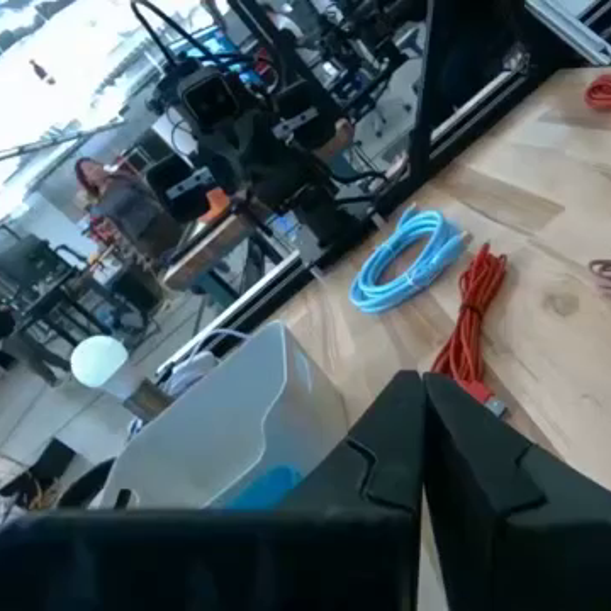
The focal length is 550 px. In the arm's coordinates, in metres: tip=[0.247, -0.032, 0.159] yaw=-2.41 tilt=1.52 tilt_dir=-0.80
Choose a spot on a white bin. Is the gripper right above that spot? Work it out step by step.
White bin: pixel (207, 457)
Spot straight below the gripper: below the image
Offset right in the image ≈ -0.294 m
Offset up in the image ≈ 0.311 m
Image right, in the arm's axes = (cos(yaw), sin(yaw)) = (cos(-2.41), sin(-2.41)) = (-0.744, -0.668)
Image up, in the arm's axes = (-sin(yaw), cos(yaw)) = (0.668, -0.744)
Move = offset right × image right + offset up × image up = -0.294 × (-0.744, -0.668) + 0.311 × (0.668, -0.744) = (0.426, -0.035) m
New position = tip + move = (0.247, -0.032) + (0.426, -0.035) = (0.673, -0.067) m
Distance to move = √(0.426² + (-0.035)²) = 0.427 m
Lined up (within 0.02 m)? 0.427 ≥ 0.02, so no
